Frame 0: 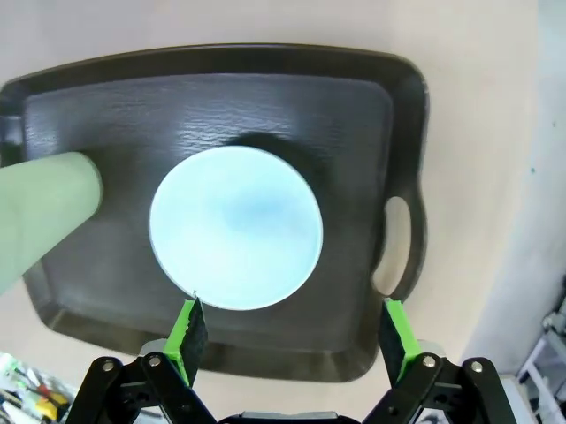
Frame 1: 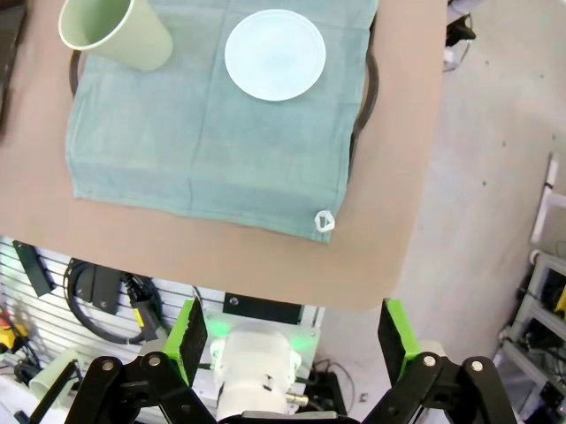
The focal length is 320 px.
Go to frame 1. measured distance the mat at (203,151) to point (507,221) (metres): 1.599
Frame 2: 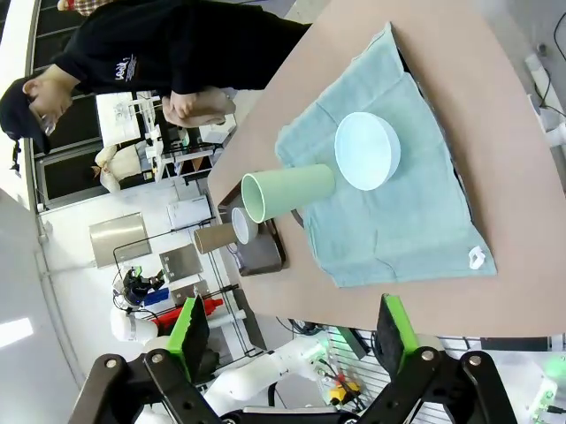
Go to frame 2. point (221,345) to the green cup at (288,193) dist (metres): 4.855
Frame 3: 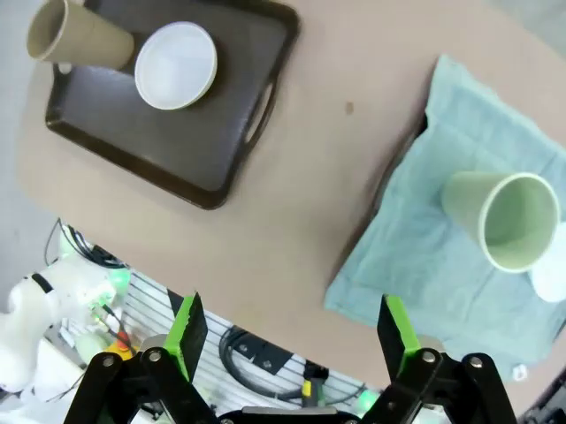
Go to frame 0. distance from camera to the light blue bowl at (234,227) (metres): 0.209
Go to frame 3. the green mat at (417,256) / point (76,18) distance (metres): 0.522
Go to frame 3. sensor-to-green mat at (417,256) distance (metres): 0.401
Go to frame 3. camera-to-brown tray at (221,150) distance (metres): 0.421
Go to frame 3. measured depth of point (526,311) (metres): 0.388
